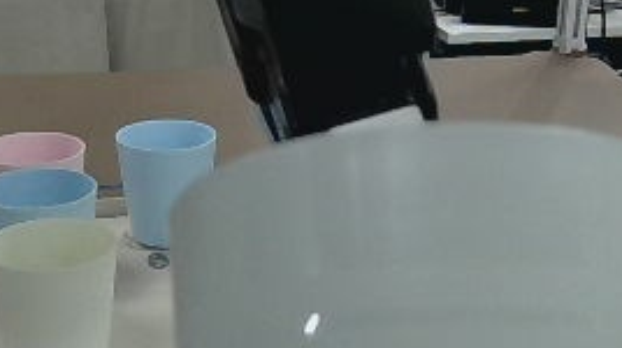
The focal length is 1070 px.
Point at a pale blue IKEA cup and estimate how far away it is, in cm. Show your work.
Location: (165, 156)
Opposite edges: (165, 119), (165, 247)
Size in pixels = 247 − 119 = 128 px
Actual size ≈ 10.3 cm
Depth = focal length × actual size ÷ size in pixels = 1070 × 10.3 ÷ 128 = 86.1 cm
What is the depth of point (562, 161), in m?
0.162
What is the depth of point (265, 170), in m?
0.165
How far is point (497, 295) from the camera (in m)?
0.157
